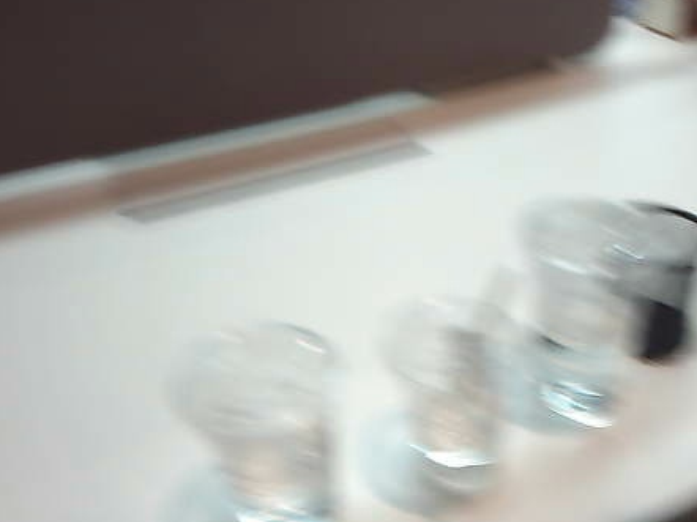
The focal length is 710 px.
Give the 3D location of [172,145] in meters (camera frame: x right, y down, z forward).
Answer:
(-0.231, -0.152, 0.984)

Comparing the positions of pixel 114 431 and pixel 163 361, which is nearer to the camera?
pixel 114 431

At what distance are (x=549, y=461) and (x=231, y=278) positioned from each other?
367 mm

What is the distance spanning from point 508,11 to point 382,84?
0.698 ft

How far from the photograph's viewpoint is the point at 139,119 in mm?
907

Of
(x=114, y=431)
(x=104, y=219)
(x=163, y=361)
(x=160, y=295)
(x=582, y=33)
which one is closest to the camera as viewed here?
(x=114, y=431)

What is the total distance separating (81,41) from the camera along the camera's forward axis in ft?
2.734

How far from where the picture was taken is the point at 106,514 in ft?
1.637

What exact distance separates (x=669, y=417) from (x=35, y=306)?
57.4cm

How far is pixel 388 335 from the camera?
2.065 ft

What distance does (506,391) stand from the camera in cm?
55.7

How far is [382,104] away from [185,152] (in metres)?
0.293

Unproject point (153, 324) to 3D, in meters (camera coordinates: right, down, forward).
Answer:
(-0.177, 0.058, 0.672)

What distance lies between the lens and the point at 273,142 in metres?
0.977

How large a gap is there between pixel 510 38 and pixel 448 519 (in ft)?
2.582

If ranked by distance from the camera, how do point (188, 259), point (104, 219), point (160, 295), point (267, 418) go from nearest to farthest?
point (267, 418) < point (160, 295) < point (188, 259) < point (104, 219)

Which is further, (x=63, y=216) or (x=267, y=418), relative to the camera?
(x=63, y=216)

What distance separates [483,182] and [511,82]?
0.329m

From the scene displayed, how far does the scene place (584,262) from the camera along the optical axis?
1.472 ft

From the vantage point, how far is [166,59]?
2.883 ft

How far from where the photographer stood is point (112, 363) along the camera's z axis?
0.631 m

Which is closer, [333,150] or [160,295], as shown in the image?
[160,295]

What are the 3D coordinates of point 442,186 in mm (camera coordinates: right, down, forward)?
(111, -88, 846)
